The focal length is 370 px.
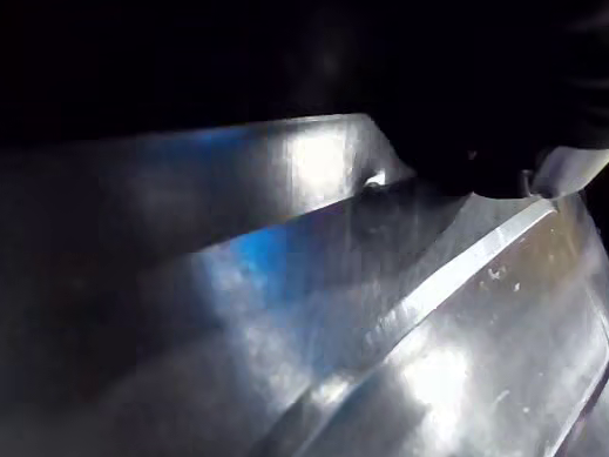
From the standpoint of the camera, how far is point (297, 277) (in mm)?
75

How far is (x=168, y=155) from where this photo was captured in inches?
2.63

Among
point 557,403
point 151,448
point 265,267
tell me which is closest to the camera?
point 151,448

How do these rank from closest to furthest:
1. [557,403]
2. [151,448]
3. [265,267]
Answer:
[151,448] → [265,267] → [557,403]

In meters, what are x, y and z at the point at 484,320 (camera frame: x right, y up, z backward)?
(0.053, -0.027, -0.103)

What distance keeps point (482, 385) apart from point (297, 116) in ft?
0.274

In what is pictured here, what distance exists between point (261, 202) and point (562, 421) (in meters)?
0.121

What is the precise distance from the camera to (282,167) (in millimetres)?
81

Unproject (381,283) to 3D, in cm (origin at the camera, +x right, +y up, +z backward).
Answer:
(2.0, -1.4, -9.0)

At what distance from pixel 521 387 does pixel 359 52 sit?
10.5cm

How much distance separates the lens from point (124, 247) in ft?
0.186

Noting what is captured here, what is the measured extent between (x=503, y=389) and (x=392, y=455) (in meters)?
0.048

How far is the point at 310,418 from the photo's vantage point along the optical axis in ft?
0.194

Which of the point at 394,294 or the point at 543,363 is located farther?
the point at 543,363

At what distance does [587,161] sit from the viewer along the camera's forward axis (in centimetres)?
6.4

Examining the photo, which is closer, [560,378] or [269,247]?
[269,247]

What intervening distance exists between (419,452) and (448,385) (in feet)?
0.055

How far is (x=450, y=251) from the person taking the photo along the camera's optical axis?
4.19 inches

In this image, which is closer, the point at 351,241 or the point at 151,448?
the point at 151,448

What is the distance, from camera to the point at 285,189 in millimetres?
81

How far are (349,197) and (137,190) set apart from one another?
0.161ft

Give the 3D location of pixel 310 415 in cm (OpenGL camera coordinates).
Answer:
(0.1, -3.1, -5.9)

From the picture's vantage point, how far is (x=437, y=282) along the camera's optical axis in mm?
100
